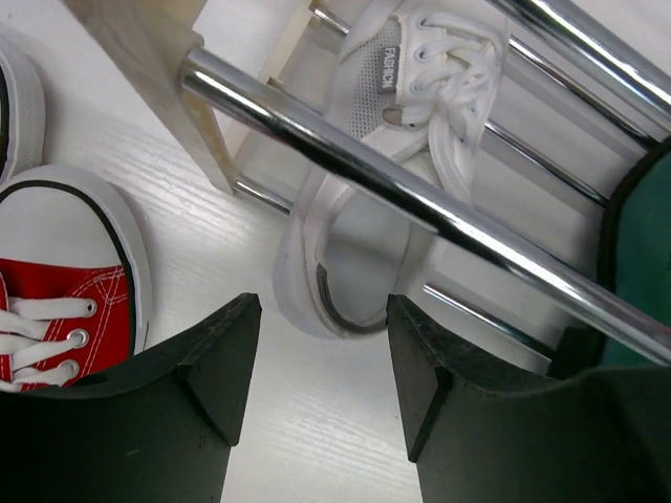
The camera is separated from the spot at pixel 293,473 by 27.9 centimetres.
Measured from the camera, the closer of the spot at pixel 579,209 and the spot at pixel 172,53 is the spot at pixel 172,53.
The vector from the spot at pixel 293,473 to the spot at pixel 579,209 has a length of 28.6 centimetres.
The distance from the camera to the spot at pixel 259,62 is 26.7 centimetres.
